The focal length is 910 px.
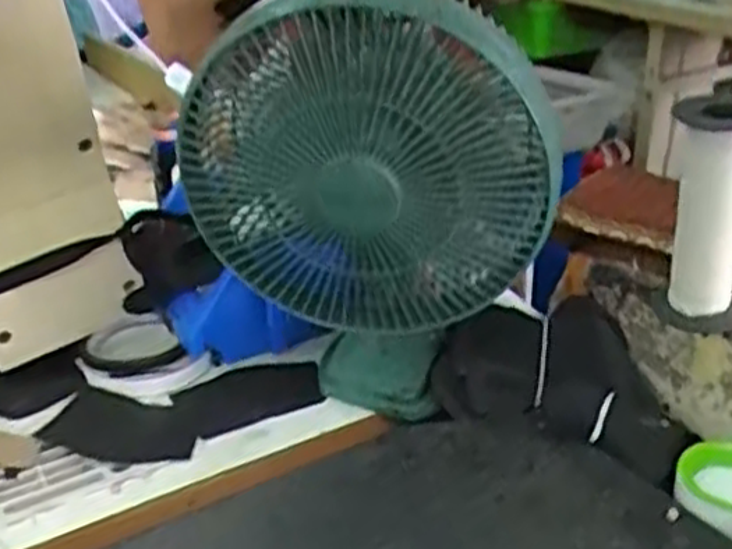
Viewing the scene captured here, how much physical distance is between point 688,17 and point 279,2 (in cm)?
142.0

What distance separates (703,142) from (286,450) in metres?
0.35

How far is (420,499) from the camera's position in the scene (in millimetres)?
580

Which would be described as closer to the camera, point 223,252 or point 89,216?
point 223,252

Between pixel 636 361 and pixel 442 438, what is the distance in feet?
0.50

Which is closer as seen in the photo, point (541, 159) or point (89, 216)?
point (541, 159)

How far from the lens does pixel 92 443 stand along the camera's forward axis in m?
0.66

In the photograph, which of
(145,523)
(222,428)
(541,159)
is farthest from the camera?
(222,428)

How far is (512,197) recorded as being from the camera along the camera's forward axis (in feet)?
1.79

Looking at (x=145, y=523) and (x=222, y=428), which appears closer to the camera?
(x=145, y=523)

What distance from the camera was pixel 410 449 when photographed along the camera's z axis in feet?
2.05

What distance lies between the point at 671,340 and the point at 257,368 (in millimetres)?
321

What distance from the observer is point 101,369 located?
2.362ft

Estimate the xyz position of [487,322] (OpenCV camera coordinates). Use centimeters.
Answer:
(9.1, 3.6, 68.3)

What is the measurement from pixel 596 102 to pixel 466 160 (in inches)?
53.95

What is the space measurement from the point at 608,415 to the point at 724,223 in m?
0.15

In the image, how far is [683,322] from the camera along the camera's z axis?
0.60 meters

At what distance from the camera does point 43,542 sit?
1.941 feet

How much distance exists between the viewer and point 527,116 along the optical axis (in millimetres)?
497

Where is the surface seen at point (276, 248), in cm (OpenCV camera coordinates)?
(-5.9, -1.7, 60.0)

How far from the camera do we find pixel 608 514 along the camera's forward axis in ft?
1.81

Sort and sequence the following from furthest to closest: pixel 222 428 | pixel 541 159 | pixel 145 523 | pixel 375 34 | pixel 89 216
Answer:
1. pixel 89 216
2. pixel 222 428
3. pixel 145 523
4. pixel 541 159
5. pixel 375 34

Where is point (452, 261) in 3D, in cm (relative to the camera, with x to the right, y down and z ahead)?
(5.4, -0.8, 56.9)
